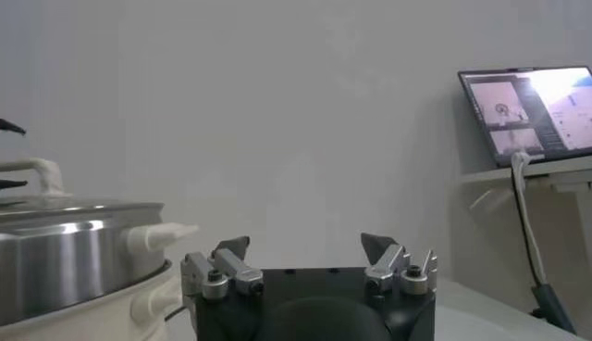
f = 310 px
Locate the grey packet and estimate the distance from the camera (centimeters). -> I can't tell, because I don't see any grey packet.
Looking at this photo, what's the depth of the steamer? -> 23.6 centimeters
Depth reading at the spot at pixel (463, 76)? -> 69.2 centimeters
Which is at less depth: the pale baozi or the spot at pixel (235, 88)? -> I'd need a view that shows the pale baozi, and this one doesn't.
